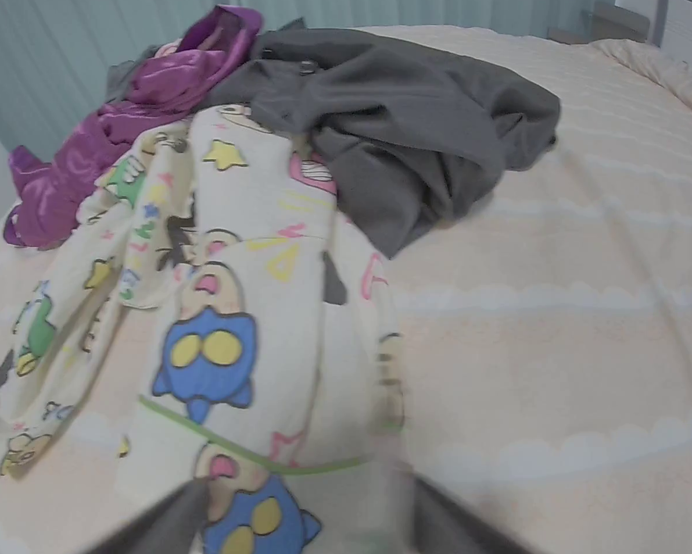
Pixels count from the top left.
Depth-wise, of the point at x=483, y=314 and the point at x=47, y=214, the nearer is the point at x=483, y=314.
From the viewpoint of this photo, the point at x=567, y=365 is 0.12m away.
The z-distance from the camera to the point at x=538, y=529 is 0.08m.
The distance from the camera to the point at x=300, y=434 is 0.09m.
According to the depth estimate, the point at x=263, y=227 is 0.12m from the camera.
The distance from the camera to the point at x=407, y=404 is 0.11m.
